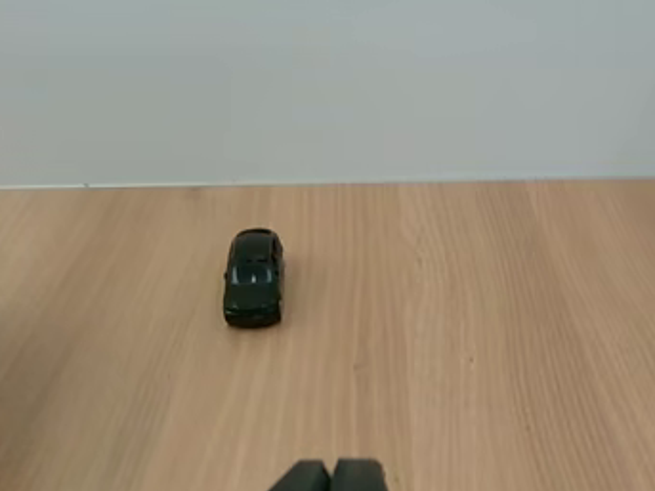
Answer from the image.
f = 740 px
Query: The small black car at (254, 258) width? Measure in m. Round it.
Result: Approx. 0.03 m.
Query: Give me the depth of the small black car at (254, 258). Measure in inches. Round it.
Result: Approx. 15 in.
